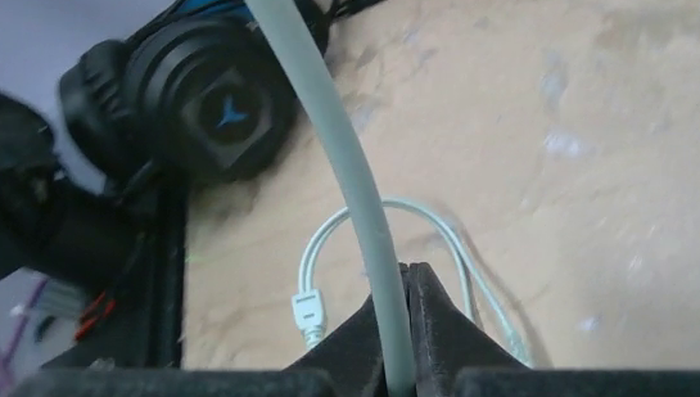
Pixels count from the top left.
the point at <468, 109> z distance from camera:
12 in
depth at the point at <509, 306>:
9 in
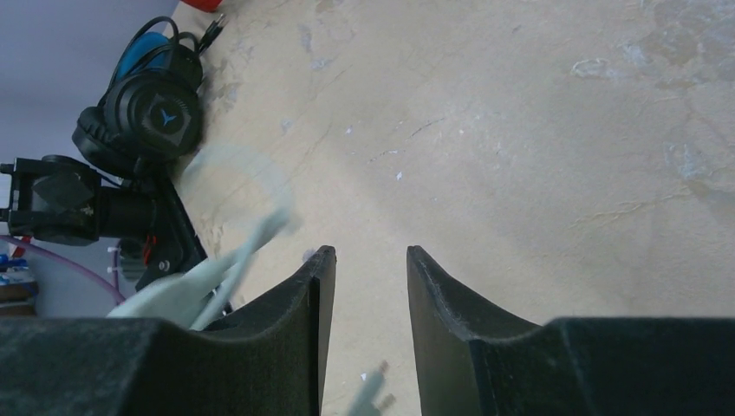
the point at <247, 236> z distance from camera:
16 in
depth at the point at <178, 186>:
19 in
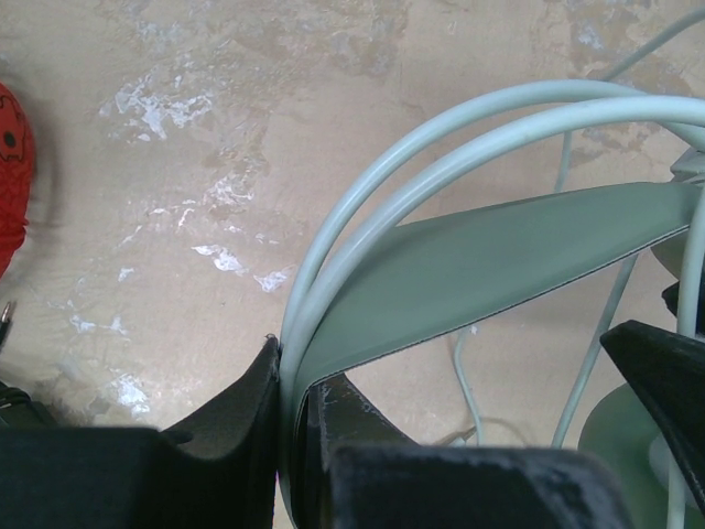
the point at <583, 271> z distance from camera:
4 in
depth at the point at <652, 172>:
15 in
